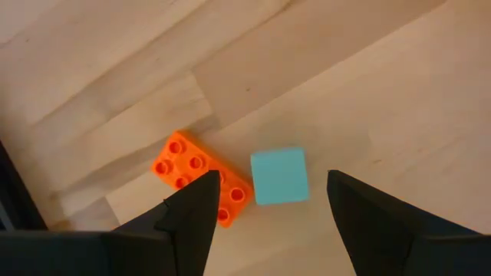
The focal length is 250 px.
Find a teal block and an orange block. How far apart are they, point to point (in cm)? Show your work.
Teal block: at (280, 175), depth ≈ 14.3 cm
Orange block: at (186, 165), depth ≈ 15.8 cm
Offset in the image plane ≈ 5.8 cm
Depth offset = 15.8 - 14.3 = 1.5 cm
Total distance = sqrt(offset in the image plane^2 + depth offset^2) = sqrt(5.8^2 + 1.5^2) = 6.0 cm
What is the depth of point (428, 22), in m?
0.167
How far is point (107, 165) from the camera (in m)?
0.176
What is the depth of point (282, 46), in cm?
17.1
